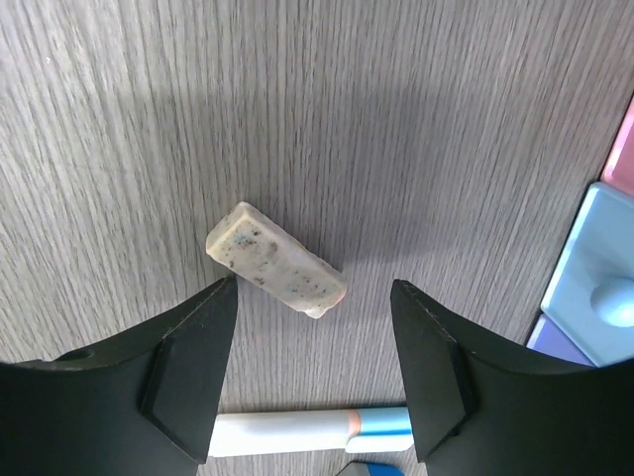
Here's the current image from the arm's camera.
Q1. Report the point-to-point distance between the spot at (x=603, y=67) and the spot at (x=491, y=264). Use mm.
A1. around 86 mm

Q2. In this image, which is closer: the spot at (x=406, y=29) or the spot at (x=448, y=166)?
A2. the spot at (x=406, y=29)

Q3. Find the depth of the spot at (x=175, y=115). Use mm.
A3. around 114 mm

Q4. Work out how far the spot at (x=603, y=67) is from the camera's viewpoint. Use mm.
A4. around 136 mm

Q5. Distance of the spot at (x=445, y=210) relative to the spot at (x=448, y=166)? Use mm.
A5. around 19 mm

